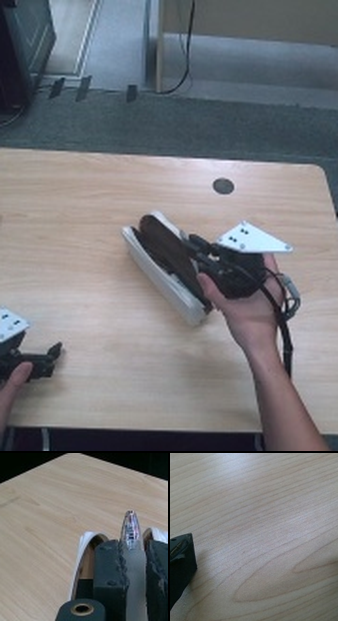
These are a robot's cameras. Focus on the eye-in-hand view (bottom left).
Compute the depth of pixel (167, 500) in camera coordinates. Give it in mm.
Roughly 459 millimeters from the viewpoint.

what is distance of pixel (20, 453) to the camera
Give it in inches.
Estimated at 43.2 inches.

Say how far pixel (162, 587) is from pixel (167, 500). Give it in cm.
40.5 centimeters

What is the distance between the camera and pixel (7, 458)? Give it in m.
Estimated at 1.062 meters.

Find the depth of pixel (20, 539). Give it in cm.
I'd say 42.2 centimeters.

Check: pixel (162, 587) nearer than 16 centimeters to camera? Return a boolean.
True

